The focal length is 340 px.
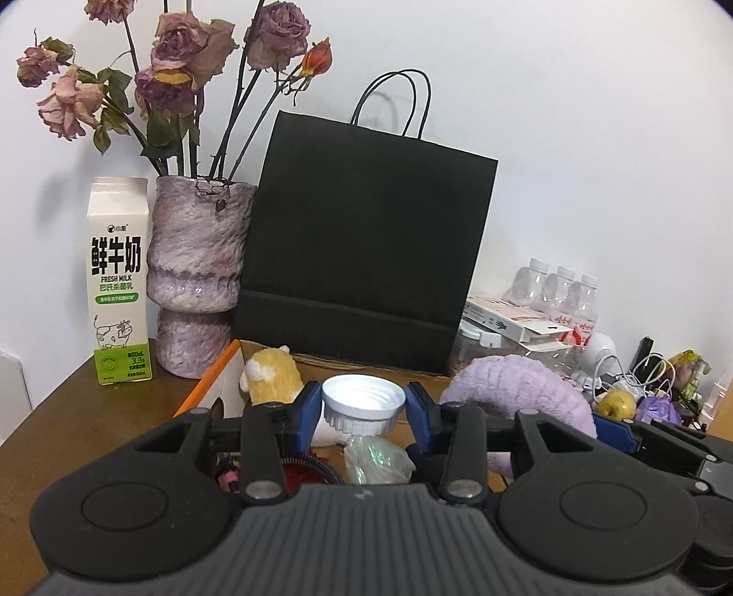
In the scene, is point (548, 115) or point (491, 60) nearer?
point (491, 60)

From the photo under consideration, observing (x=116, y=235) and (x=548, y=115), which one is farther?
(x=548, y=115)

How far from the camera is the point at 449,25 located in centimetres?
37.5

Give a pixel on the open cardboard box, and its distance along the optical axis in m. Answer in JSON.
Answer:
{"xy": [209, 388], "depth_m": 0.267}

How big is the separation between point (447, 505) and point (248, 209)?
0.351 metres

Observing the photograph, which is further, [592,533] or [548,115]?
[548,115]

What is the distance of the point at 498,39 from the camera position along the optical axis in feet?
1.265

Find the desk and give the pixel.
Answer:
(69, 413)

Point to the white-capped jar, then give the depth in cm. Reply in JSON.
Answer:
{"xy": [364, 406], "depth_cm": 13.5}

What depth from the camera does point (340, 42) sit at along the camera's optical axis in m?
0.374

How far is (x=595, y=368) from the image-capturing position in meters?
0.491

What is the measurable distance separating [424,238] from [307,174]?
0.459ft

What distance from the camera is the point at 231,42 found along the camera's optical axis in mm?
215

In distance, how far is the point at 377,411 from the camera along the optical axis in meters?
0.133

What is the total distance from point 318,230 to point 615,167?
55.1 centimetres

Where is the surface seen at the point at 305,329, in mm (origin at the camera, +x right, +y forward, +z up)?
(-65, 371, -27)

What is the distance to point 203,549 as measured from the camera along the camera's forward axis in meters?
0.040

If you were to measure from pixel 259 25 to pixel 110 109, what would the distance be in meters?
0.170

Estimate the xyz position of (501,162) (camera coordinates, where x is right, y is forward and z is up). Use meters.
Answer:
(0.204, 0.450, 0.213)

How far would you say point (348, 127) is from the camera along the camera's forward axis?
32.6 cm

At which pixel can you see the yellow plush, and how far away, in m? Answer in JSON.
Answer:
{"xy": [273, 374], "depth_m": 0.306}
